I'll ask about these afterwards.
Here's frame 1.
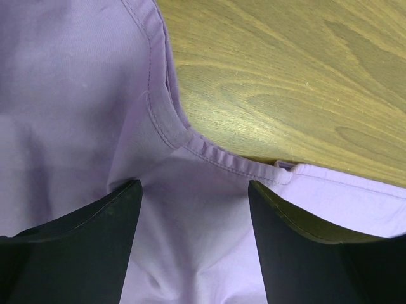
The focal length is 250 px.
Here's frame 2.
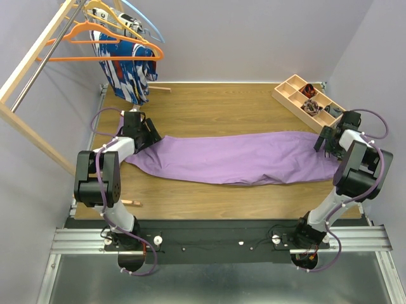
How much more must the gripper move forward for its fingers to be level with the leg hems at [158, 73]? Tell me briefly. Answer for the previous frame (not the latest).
Estimated 5 centimetres.
